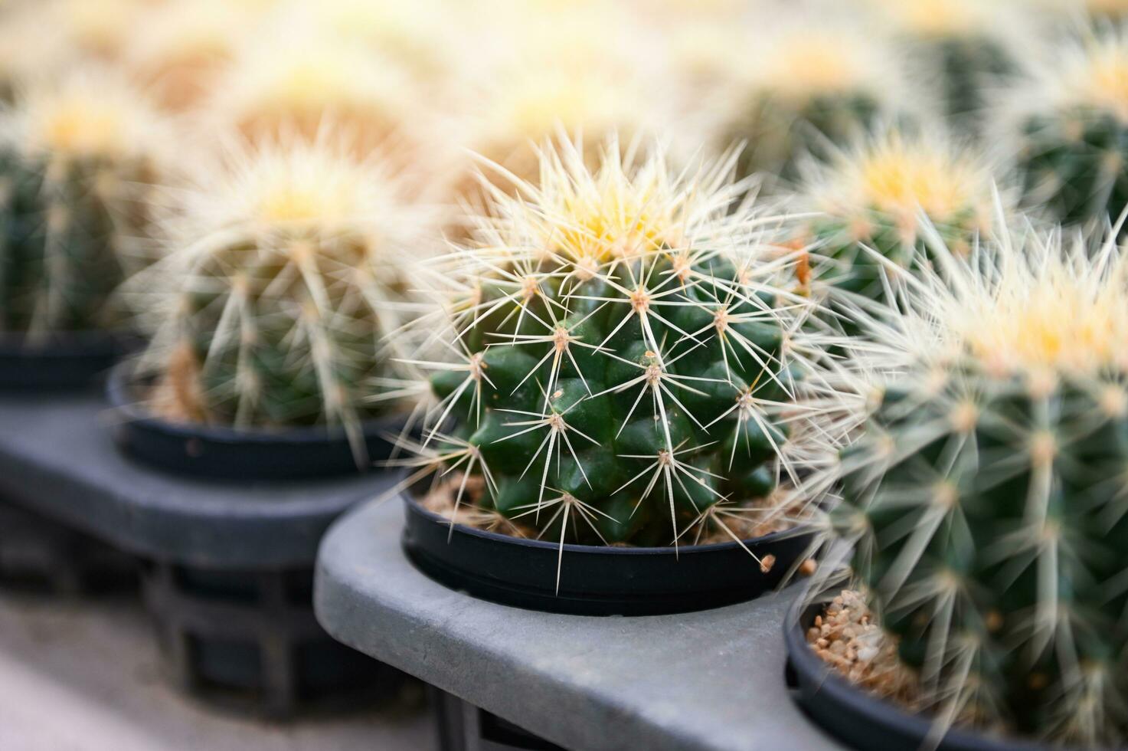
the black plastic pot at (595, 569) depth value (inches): 14.0
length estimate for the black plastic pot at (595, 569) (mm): 77
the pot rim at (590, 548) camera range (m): 0.354
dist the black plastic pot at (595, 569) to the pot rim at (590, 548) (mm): 5
